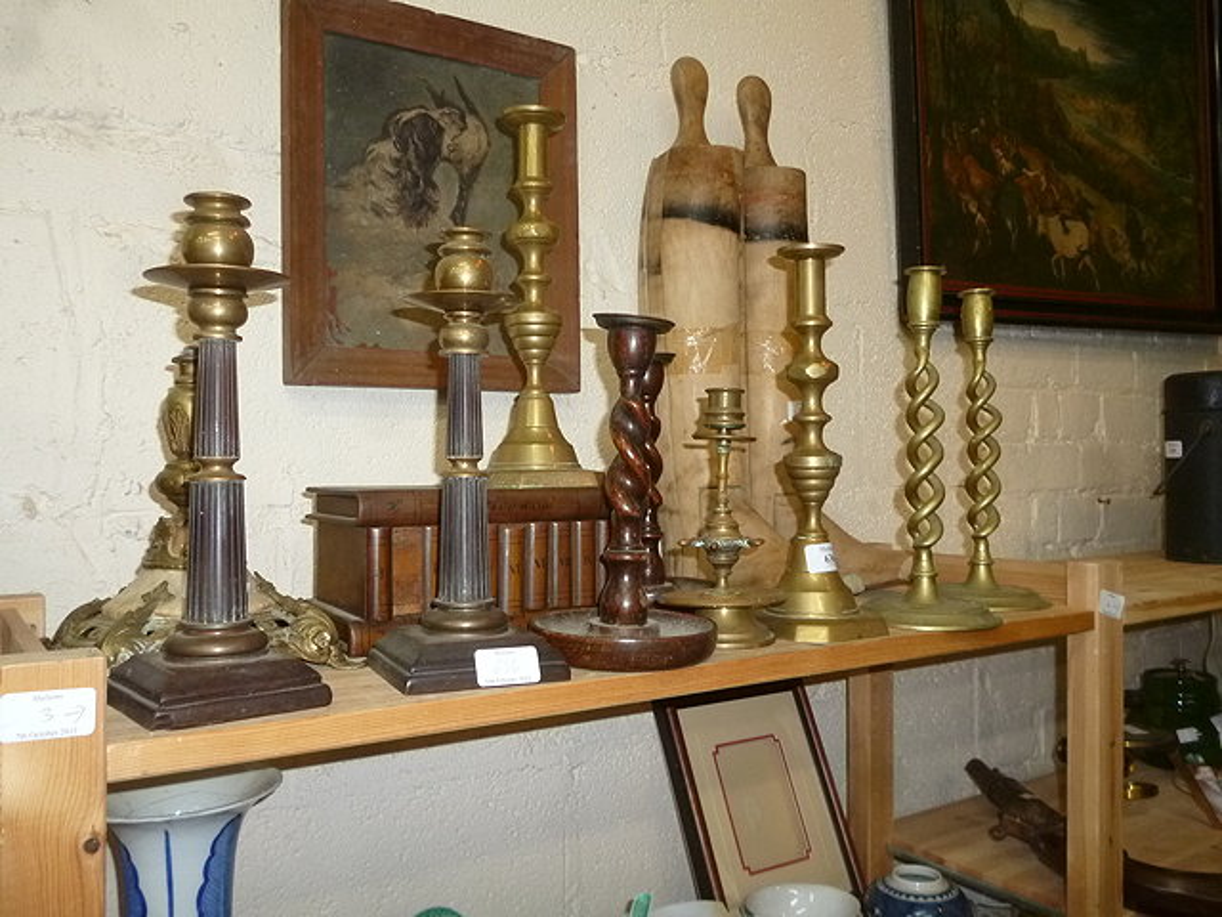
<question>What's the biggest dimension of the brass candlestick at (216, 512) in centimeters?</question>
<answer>33.6 cm</answer>
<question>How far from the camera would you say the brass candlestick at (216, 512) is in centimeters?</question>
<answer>100.4 cm</answer>
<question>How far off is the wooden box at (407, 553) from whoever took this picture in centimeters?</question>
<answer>115.5 cm</answer>
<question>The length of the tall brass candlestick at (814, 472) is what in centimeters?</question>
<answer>31.7 cm</answer>
